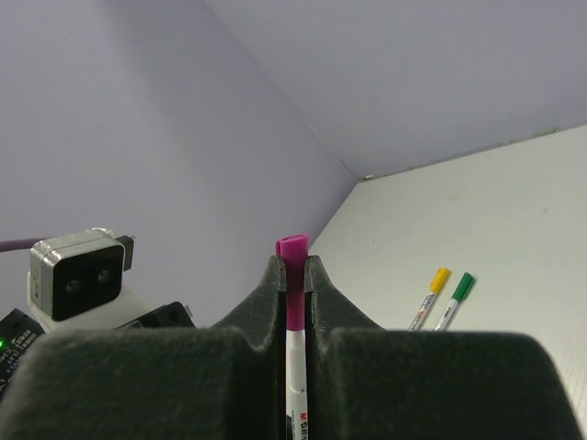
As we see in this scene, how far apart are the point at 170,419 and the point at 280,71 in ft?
3.073

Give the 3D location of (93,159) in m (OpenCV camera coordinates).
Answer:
(-0.417, -0.131, 0.719)

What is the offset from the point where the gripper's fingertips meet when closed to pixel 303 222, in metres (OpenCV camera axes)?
(0.010, -0.023, 0.794)

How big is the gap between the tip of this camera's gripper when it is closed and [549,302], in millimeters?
348

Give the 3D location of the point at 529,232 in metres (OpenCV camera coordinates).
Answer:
(0.293, 0.010, 0.454)

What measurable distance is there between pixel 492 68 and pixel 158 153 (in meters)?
0.660

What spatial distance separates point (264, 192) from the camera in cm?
89.5

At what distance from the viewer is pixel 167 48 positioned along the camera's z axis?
31.42 inches

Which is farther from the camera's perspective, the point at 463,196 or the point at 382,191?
the point at 382,191

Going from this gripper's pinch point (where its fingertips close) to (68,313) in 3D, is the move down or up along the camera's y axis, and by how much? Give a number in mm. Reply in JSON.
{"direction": "down", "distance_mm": 33}

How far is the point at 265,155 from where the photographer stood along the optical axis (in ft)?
2.957

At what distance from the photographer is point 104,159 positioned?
72.9 cm

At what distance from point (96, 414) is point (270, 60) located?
0.937m

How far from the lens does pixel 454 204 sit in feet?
2.008

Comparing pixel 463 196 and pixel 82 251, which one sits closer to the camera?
pixel 82 251

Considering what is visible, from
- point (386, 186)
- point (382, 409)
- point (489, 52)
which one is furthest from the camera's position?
point (386, 186)

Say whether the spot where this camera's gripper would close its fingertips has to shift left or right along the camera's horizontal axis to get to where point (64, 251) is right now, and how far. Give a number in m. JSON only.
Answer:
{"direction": "left", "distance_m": 0.125}

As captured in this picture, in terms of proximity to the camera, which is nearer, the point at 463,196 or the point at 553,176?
the point at 553,176

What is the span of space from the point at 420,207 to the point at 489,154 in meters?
0.152

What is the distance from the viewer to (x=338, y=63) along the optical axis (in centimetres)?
75.3

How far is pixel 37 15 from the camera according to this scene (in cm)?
68.5

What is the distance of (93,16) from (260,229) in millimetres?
570

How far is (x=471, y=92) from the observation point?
62.8 cm

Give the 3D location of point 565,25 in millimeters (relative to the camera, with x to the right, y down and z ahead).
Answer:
(355, -267, 476)

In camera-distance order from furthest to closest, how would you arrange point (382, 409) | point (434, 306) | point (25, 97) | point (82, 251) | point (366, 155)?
point (366, 155)
point (25, 97)
point (434, 306)
point (82, 251)
point (382, 409)

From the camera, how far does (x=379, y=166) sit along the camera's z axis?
0.930 meters

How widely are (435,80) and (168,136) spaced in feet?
1.836
